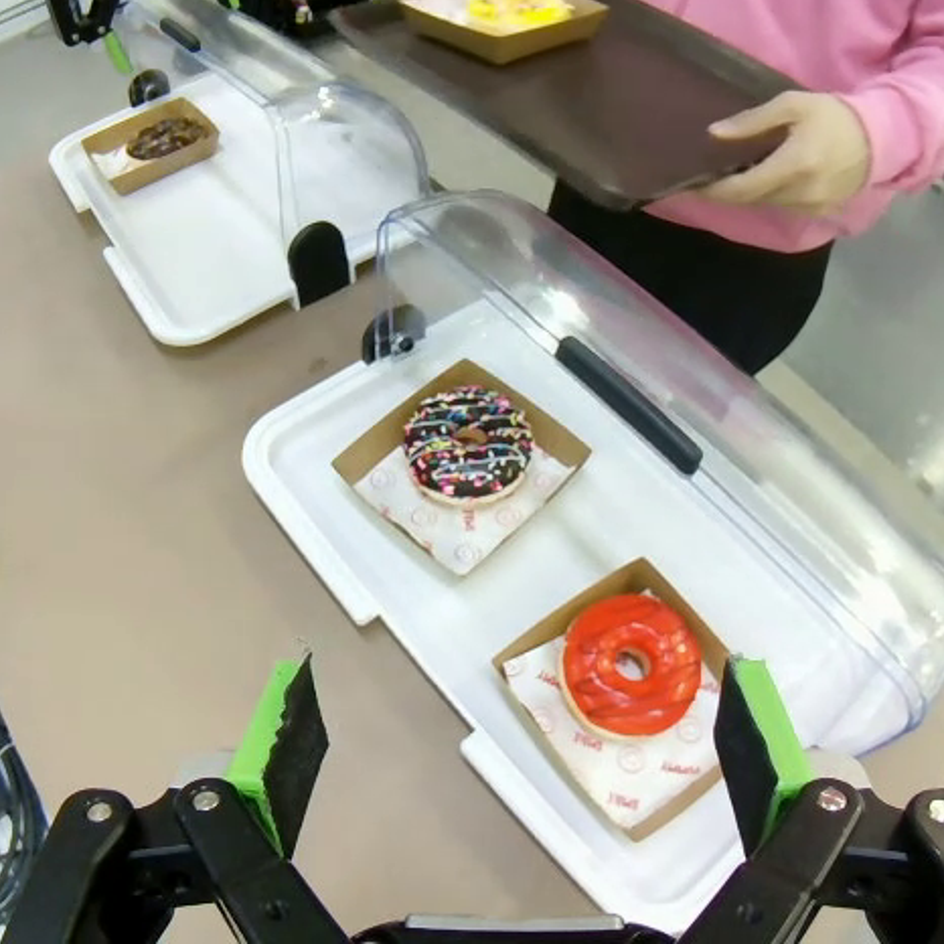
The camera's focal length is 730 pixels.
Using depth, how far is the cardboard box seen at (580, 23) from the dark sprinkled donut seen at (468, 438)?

Just about 0.354 metres.

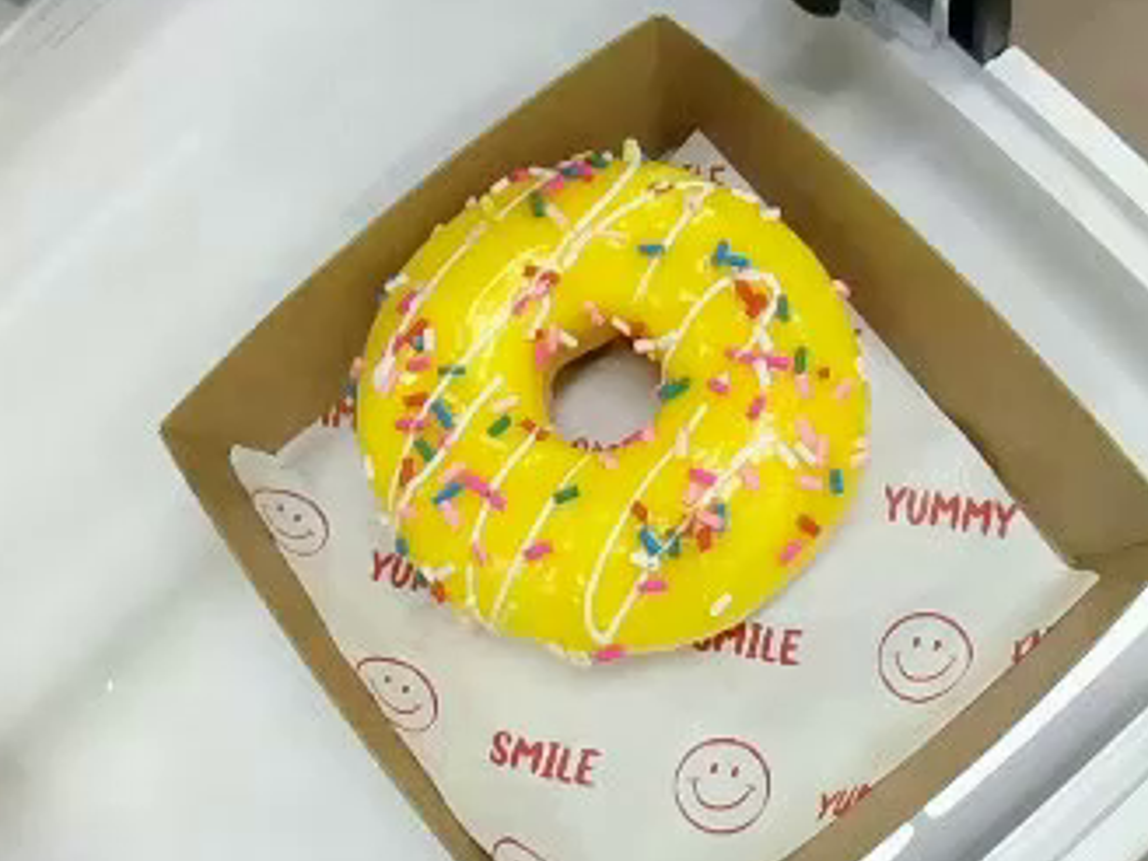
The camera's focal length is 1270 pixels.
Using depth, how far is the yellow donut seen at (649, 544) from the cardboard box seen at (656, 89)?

Just about 0.097 metres.

